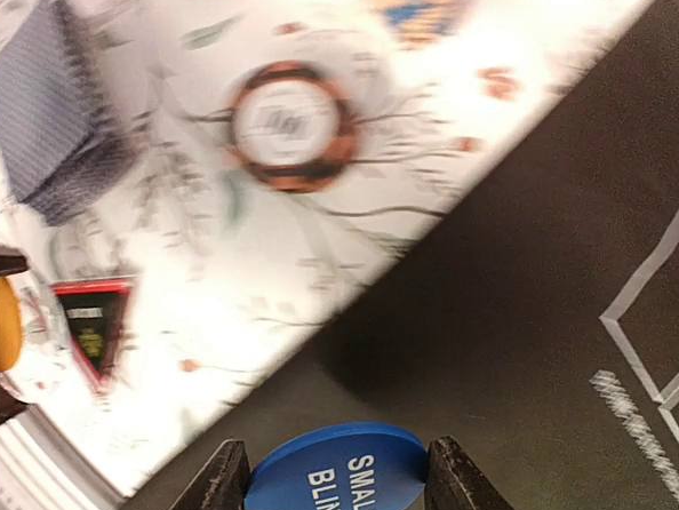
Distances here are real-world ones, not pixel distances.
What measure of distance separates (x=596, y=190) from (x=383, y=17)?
0.106 metres

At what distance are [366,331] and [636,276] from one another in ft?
0.380

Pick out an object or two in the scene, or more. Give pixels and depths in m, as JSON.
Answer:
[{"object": "black mat", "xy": [514, 272], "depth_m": 0.134}, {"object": "blue button marked SMALL BLIND", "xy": [338, 483], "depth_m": 0.082}]

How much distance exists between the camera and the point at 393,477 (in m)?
0.086

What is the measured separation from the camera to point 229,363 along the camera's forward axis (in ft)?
0.514

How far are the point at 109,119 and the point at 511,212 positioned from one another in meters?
0.155

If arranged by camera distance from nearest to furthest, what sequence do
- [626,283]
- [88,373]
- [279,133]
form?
[279,133] < [626,283] < [88,373]

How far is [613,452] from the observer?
143 millimetres

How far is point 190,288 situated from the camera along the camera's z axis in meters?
0.154

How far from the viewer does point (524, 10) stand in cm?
12.6

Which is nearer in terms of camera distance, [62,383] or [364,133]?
[364,133]

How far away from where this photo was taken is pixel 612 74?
11.9 cm

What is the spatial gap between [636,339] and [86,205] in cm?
25.1

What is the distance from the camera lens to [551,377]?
0.139m

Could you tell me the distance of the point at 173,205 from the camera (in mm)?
150

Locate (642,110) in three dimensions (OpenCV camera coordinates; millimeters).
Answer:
(125, -60, 119)

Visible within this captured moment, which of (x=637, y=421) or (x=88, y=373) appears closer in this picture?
(x=637, y=421)

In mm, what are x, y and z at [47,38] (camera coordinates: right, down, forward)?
(-126, -95, 118)
